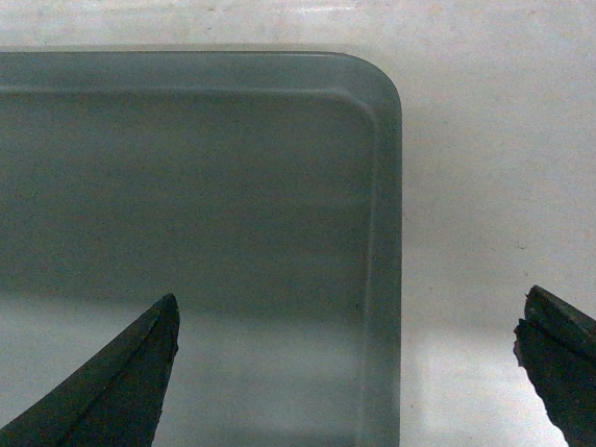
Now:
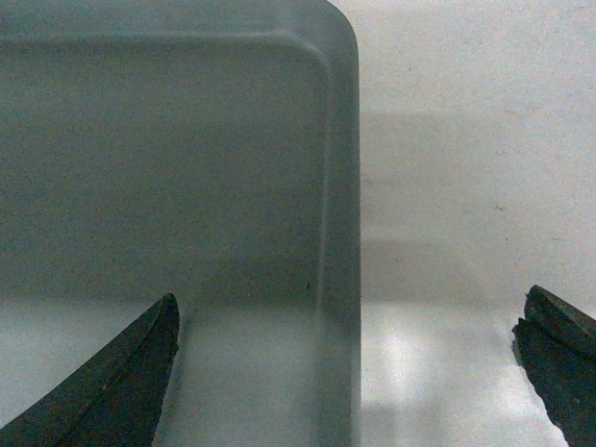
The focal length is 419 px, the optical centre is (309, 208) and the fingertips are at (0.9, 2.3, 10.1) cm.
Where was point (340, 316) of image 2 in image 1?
[385, 326]
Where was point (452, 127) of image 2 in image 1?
[480, 174]
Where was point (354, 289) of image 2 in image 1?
[396, 301]
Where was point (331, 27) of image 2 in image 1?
[379, 88]
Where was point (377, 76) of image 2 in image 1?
[416, 128]
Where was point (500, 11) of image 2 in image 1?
[528, 71]
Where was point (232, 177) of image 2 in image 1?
[283, 205]
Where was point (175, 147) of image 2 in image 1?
[234, 178]
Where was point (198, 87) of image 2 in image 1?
[259, 131]
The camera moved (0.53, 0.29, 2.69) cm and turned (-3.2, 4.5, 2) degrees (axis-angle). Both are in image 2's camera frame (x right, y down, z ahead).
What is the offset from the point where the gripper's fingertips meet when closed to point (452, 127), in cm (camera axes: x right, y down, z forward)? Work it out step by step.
In image 1: (480, 174)
Lens distortion: small
Corrected for the turn = (480, 174) rotated by (3.2, -4.5, -2) degrees = (442, 146)
Parallax in y = 146 - 127 = 19 px
Pixels from centre = 146 - 208 = -62 px
Depth = (focal length * move down - pixels from centre * move ahead) / parallax = (419 * 0.29 - (-62) * 2.69) / 19 = (121.51 - (-166.78)) / 19 = 288.29 / 19 = 15.2 cm
Right of the camera = (x - centre x) * depth / focal length = (452 - 309) * 15.2 / 419 = 5.2 cm
Down from the camera = (y - centre y) * depth / focal length = (127 - 208) * 15.2 / 419 = -2.9 cm
From the fingertips = (right, down, depth) - fingertips = (5.2, -2.9, 15.2) - (0.9, 2.3, 10.1) = (4.3, -5.2, 5.1) cm
Between the fingers? no
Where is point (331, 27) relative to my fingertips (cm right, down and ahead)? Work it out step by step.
In image 1: (379, 88)
Lens distortion: small
Corrected for the turn = (379, 88) rotated by (3.2, -4.5, -2) degrees = (342, 62)
Parallax in y = 62 - 27 = 35 px
Pixels from centre = 62 - 208 = -146 px
Depth = (focal length * move down - pixels from centre * move ahead) / parallax = (419 * 0.29 - (-146) * 2.69) / 35 = (121.51 - (-392.74)) / 35 = 514.25 / 35 = 14.7 cm
Right of the camera = (x - centre x) * depth / focal length = (331 - 309) * 14.7 / 419 = 0.8 cm
Down from the camera = (y - centre y) * depth / focal length = (27 - 208) * 14.7 / 419 = -6.4 cm
From the fingertips = (right, down, depth) - fingertips = (0.8, -6.4, 14.7) - (0.9, 2.3, 10.1) = (-0.1, -8.7, 4.6) cm
Between the fingers? no
